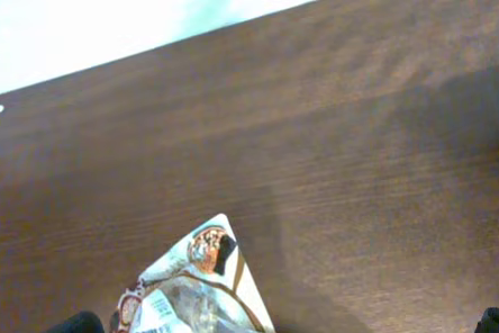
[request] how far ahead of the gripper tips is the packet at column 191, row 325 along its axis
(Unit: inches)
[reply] Roughly 4.6 inches.
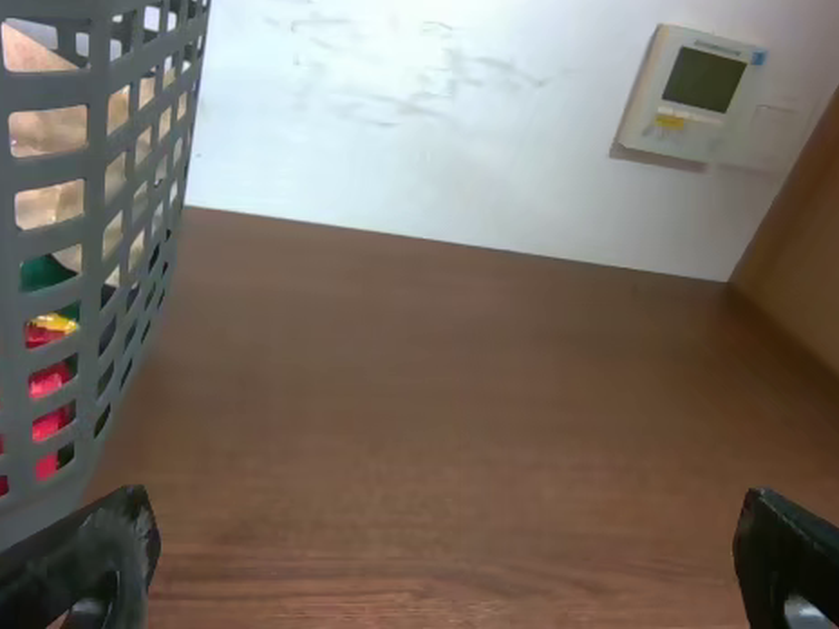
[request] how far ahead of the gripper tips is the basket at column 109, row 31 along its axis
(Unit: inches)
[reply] Roughly 4.3 inches.
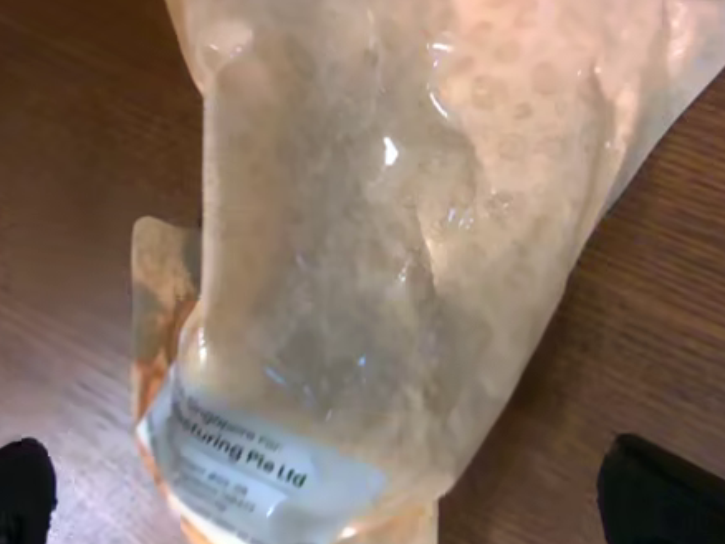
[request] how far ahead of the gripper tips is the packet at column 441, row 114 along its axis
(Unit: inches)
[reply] Roughly 1.9 inches.
